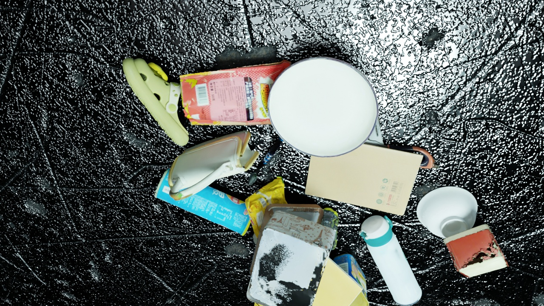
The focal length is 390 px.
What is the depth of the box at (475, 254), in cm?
76.4
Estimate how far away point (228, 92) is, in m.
0.69
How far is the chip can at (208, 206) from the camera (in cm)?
85.1
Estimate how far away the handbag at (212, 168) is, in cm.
74.0
